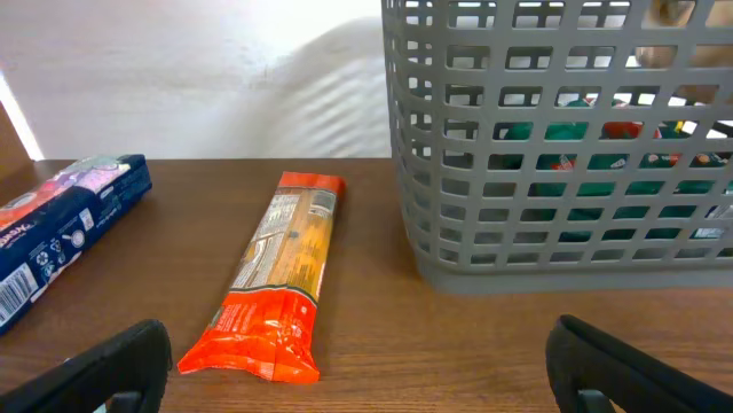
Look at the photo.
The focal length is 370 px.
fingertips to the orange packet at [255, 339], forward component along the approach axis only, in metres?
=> 0.125 metres
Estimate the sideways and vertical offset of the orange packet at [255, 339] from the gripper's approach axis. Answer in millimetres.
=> 78 millimetres left, 127 millimetres down
